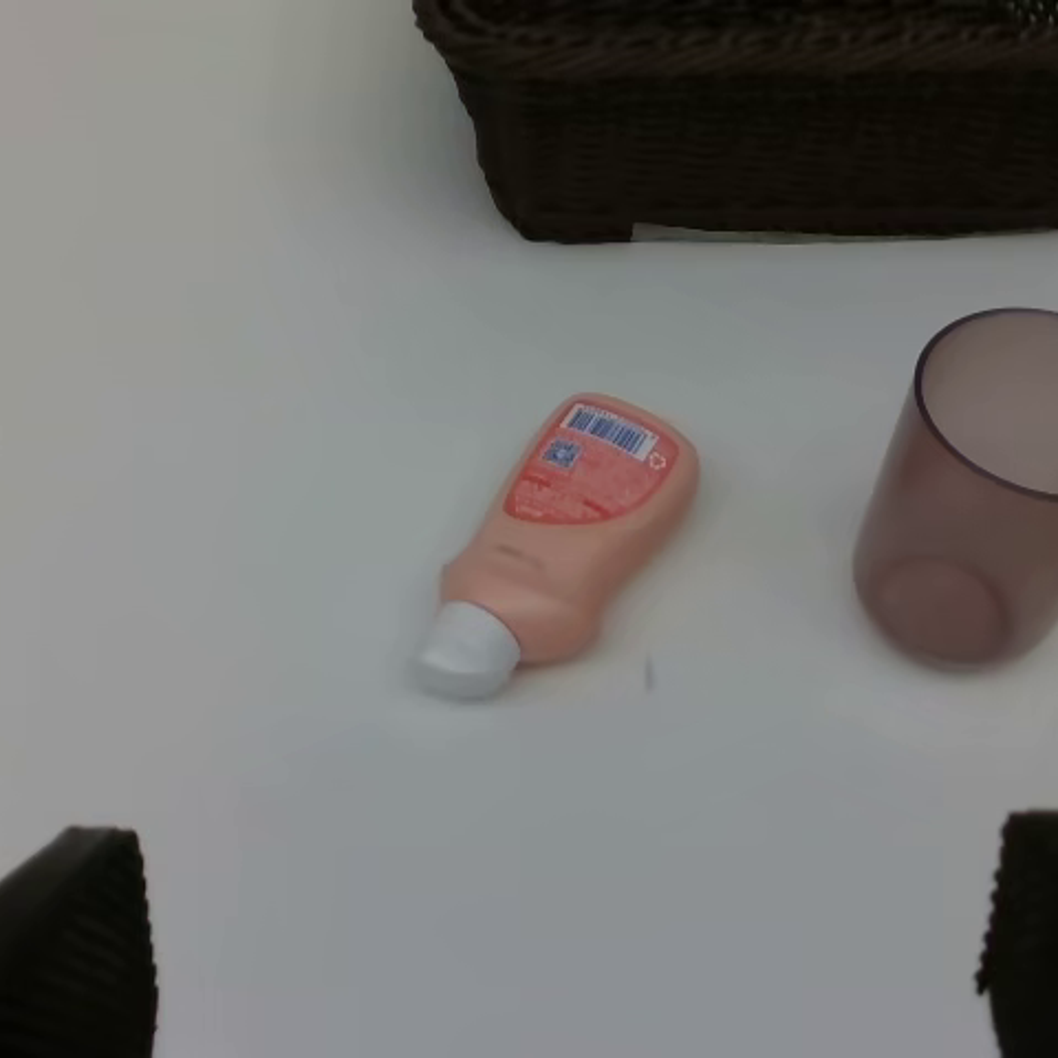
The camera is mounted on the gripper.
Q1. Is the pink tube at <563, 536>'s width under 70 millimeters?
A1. yes

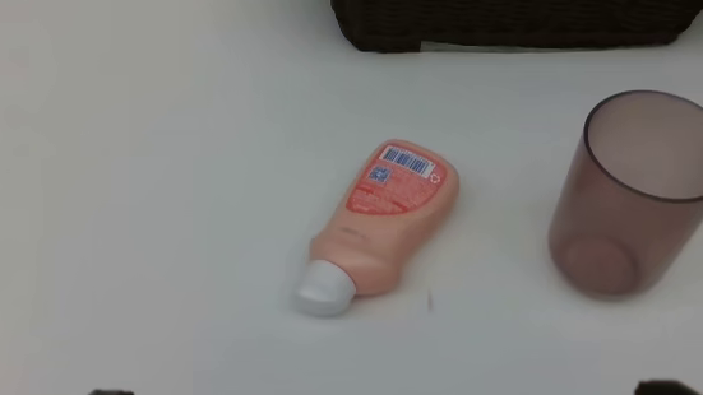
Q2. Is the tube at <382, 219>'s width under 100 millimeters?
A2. yes

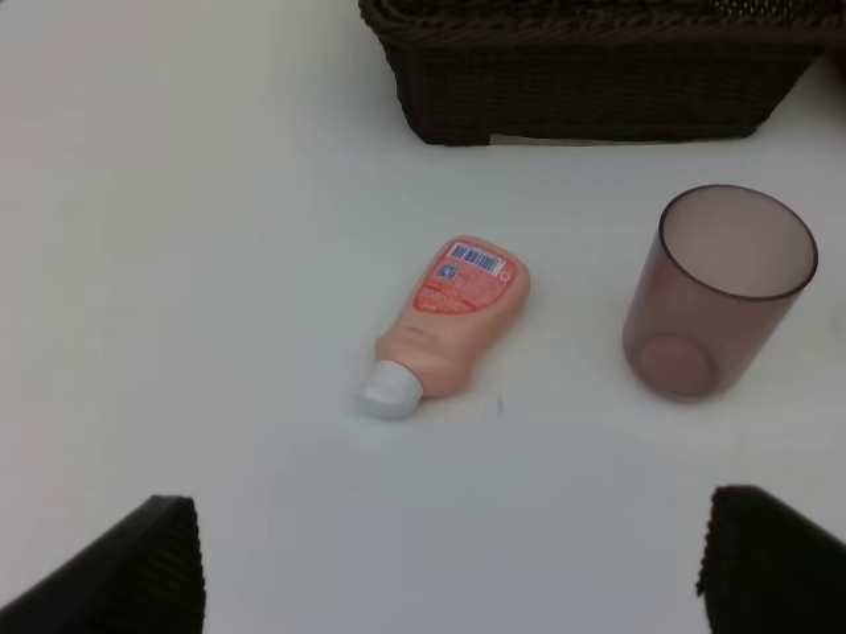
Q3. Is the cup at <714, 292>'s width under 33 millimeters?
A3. no

